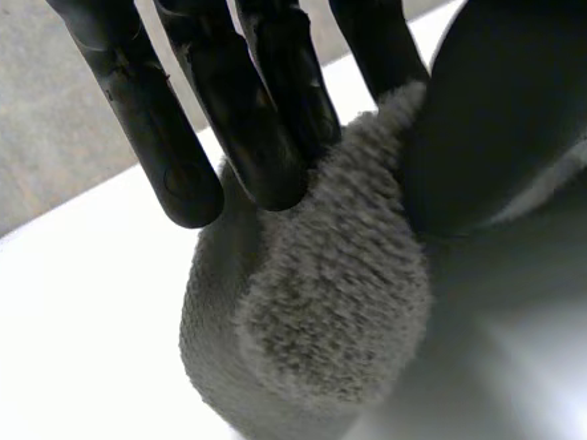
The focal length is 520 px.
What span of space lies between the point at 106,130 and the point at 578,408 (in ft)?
2.148

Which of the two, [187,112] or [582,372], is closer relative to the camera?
[582,372]

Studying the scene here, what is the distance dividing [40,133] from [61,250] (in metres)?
0.210

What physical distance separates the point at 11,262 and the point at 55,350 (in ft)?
0.910

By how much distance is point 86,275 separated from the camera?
0.444 metres

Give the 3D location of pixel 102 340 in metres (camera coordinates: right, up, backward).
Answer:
(-0.117, -0.075, -0.335)

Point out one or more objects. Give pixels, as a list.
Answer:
- towel [330,317]

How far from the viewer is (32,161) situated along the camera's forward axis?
2.246 ft

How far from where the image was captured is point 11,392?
0.333m

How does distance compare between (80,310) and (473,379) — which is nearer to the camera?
(473,379)

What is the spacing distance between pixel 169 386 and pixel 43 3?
1.786 feet

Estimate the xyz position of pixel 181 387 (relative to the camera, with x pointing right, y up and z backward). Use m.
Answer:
(-0.052, -0.078, -0.250)

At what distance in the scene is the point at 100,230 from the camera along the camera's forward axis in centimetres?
53.4

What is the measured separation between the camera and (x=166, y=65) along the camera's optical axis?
0.675 meters

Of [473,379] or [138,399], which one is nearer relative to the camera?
[473,379]

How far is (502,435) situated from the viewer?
0.490 feet

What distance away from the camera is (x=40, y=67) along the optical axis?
64.7cm

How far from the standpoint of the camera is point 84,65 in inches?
25.85
